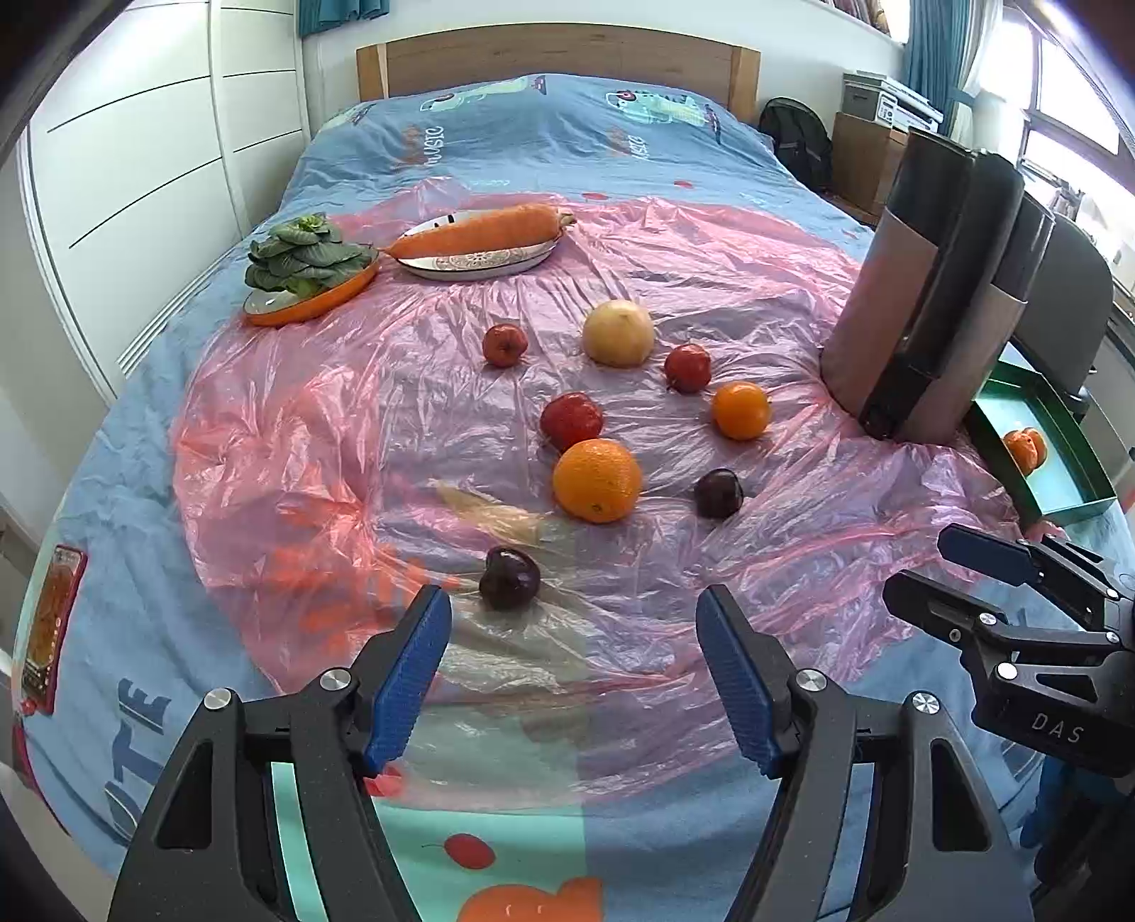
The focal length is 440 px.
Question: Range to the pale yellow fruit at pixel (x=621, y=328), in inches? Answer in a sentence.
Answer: The z-distance from the camera to the pale yellow fruit at pixel (x=621, y=328) is 11.3in.

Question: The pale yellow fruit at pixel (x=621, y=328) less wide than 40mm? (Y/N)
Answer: N

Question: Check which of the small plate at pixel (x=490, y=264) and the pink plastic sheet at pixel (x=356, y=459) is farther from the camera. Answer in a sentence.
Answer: Ranking the small plate at pixel (x=490, y=264) and the pink plastic sheet at pixel (x=356, y=459) by depth, the farther comes out as the small plate.

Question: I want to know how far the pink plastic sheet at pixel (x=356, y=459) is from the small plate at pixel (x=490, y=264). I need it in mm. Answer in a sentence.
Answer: The distance of the pink plastic sheet at pixel (x=356, y=459) from the small plate at pixel (x=490, y=264) is about 267mm.

